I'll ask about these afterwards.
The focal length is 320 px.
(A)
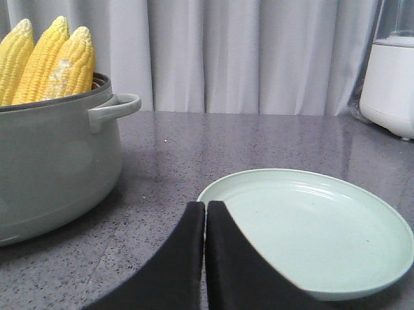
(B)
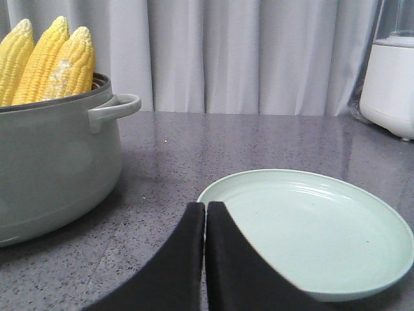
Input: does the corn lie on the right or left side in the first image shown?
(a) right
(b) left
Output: (b)
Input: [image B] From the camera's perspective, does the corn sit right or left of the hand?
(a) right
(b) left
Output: (b)
